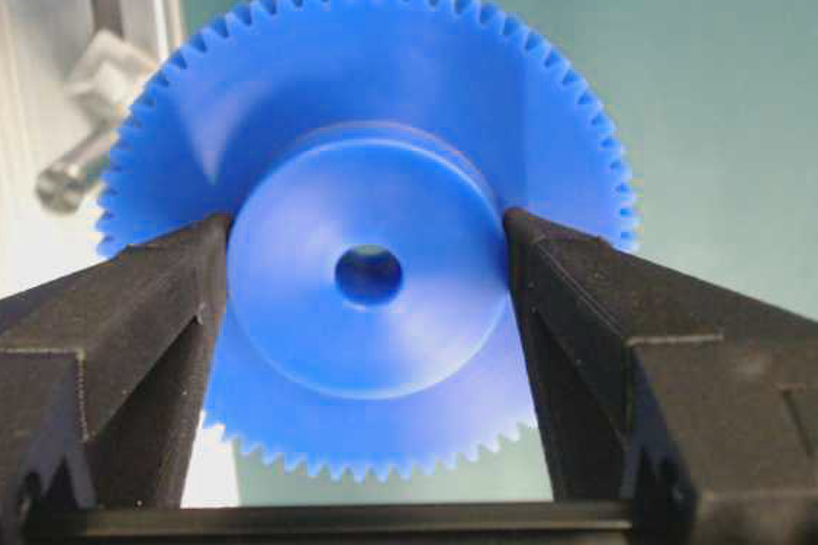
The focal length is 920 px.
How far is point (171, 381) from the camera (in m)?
0.14
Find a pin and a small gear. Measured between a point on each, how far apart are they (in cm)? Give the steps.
Pin: pixel (77, 173), depth ≈ 27.1 cm
Small gear: pixel (369, 270), depth ≈ 17.2 cm
Difference in the image plane ≈ 9.1 cm
Depth difference = 27.1 - 17.2 = 9.9 cm
Straight-line distance = sqrt(difference in the image plane^2 + depth difference^2) = sqrt(9.1^2 + 9.9^2) = 13.4 cm
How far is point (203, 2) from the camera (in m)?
0.28
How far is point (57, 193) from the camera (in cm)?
27.4
